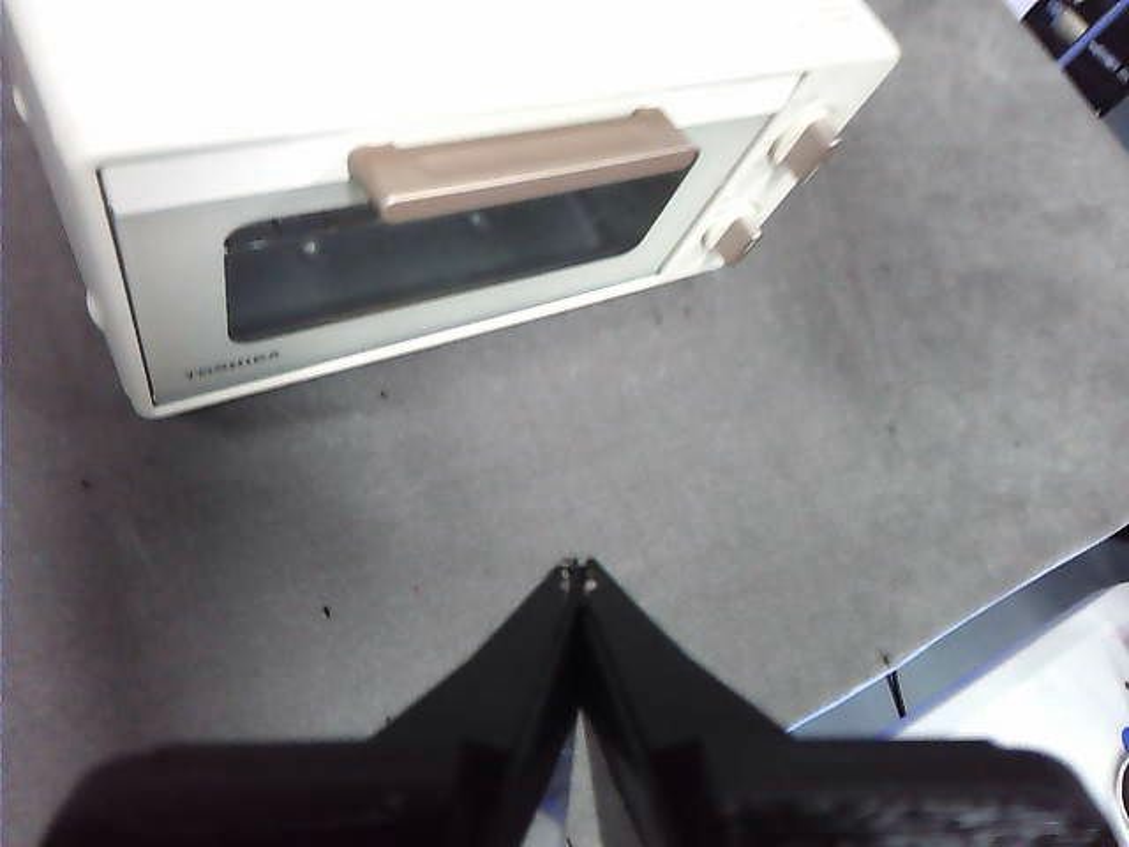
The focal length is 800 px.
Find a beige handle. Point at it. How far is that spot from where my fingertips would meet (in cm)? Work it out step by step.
Where the fingertips would meet: pixel (584, 616), depth ≈ 12.3 cm
Beige handle: pixel (413, 184), depth ≈ 26.6 cm
Forward = object depth − fingertip depth = 26.6 − 12.3 = 14.3 cm
Right of the fingertips ≈ -5.5 cm
Down from the fingertips ≈ -10.9 cm
Total distance = √(forward² + right² + down²) = √(14.3² + (-5.5)² + (-10.9)²) = 18.8 cm
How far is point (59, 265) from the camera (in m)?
0.41
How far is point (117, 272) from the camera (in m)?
0.27
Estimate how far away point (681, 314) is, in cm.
54.3
